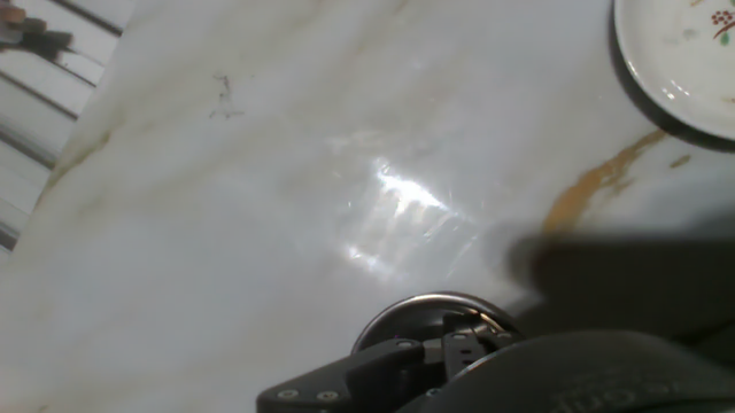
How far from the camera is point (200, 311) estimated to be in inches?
9.32

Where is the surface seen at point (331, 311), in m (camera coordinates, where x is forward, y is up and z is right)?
(0.227, -0.045, -0.019)

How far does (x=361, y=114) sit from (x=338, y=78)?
19mm

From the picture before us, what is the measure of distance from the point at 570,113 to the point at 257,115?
0.135m

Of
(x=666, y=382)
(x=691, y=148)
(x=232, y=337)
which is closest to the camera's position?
(x=666, y=382)

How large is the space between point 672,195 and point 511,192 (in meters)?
0.062

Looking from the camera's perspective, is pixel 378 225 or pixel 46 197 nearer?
pixel 378 225

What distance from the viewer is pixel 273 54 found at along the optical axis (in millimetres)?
235

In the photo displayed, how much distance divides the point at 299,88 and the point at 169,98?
0.063 m

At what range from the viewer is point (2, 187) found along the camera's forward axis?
0.255 meters

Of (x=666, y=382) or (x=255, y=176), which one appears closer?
(x=666, y=382)

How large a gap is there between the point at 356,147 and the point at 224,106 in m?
0.065

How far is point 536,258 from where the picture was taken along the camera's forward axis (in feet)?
0.705

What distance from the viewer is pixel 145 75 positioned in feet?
0.805

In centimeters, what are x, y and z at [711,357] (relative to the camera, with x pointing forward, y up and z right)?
(20.3, -5.8, 13.1)

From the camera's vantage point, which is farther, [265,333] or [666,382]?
[265,333]

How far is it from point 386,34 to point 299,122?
5.4cm

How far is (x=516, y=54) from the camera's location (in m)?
0.219

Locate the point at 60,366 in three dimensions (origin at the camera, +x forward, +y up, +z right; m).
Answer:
(0.247, -0.075, -0.149)

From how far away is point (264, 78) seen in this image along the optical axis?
9.28 inches

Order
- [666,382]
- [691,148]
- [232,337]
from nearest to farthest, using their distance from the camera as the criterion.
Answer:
[666,382] < [691,148] < [232,337]

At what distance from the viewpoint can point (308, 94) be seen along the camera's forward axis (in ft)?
0.762

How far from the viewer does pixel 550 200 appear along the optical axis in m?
0.215
